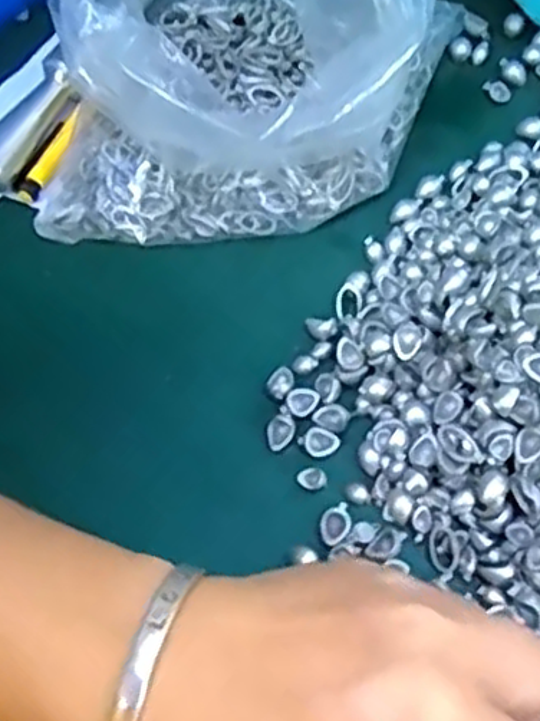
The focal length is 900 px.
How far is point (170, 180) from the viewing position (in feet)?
1.189

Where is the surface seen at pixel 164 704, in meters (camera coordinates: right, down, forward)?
(-0.025, 0.083, 0.222)

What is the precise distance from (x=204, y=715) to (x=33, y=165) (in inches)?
9.90

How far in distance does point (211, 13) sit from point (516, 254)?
0.565 ft

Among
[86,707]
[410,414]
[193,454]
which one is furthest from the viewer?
[193,454]

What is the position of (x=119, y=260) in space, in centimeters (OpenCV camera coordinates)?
(-6.2, -4.1, 37.3)

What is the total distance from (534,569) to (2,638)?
16.4 cm

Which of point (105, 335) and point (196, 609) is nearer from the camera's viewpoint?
point (196, 609)

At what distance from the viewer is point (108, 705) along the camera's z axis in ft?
0.749

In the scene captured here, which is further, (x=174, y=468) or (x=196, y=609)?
(x=174, y=468)

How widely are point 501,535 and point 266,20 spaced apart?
0.235m

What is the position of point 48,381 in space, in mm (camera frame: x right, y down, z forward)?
(-91, 8, 375)

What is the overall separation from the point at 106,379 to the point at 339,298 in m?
0.102

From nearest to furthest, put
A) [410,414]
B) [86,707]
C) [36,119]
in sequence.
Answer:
[86,707] → [410,414] → [36,119]

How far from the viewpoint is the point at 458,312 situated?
12.42 inches

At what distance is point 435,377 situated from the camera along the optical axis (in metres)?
0.314

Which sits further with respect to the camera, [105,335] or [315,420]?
[105,335]

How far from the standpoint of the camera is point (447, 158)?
0.372 m

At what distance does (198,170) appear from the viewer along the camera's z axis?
0.359 metres

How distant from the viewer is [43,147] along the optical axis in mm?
391

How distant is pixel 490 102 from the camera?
0.382 m

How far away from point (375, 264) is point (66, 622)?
7.21 inches

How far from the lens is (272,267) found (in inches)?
14.20
